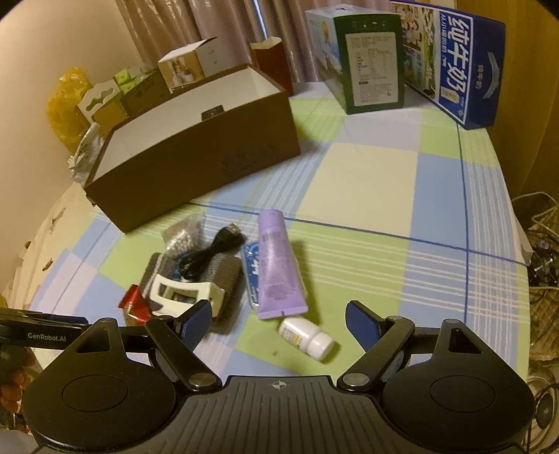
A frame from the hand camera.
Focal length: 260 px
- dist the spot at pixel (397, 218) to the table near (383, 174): 8.1 centimeters
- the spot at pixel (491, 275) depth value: 21.8 centimeters
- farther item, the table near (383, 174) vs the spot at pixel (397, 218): The table near (383, 174)
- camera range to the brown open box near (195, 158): 34.9 centimeters
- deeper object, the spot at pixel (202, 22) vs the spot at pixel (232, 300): The spot at pixel (202, 22)
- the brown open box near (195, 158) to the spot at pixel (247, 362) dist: 27.8 centimeters
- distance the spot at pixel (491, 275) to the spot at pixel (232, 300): 29.4 centimeters
